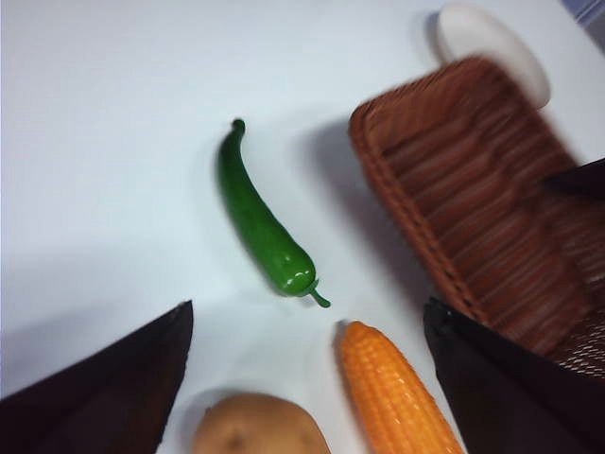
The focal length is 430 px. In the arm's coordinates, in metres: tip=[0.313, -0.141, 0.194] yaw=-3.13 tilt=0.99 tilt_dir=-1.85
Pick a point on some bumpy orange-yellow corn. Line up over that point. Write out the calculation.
Bumpy orange-yellow corn: at (402, 418)
Spot straight below the gripper: (198, 411)
Error right in the picture ≈ 0.111 m
Error up in the picture ≈ -0.006 m
Picture right, in the arm's axes = (cos(yaw), sin(yaw)) = (cos(-3.13), sin(-3.13)) = (-1.000, -0.012)
Picture up, in the arm's axes = (-sin(yaw), cos(yaw)) = (0.012, -1.000)
Move = error right · picture right + error up · picture up = 0.111 · (-1.000, -0.012) + (-0.006) · (0.012, -1.000) = (-0.111, 0.005) m
Target = tip + move = (0.313, -0.141) + (-0.111, 0.005) = (0.202, -0.136) m
Distance to move = √((-0.111)² + 0.005²) = 0.111 m
Lined up before moving (within 0.02 m)? 0.111 ≥ 0.02, so no
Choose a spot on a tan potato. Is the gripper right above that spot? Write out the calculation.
Tan potato: at (247, 423)
Spot straight below the gripper: (198, 411)
Error right in the picture ≈ 0.014 m
Error up in the picture ≈ -0.015 m
Picture right, in the arm's axes = (cos(yaw), sin(yaw)) = (cos(-3.13), sin(-3.13)) = (-1.000, -0.012)
Picture up, in the arm's axes = (-sin(yaw), cos(yaw)) = (0.012, -1.000)
Move = error right · picture right + error up · picture up = 0.014 · (-1.000, -0.012) + (-0.015) · (0.012, -1.000) = (-0.014, 0.015) m
Target = tip + move = (0.313, -0.141) + (-0.014, 0.015) = (0.299, -0.126) m
Distance to move = √((-0.014)² + 0.015²) = 0.021 m
Lined up (within 0.02 m)? 0.021 ≥ 0.02, so no
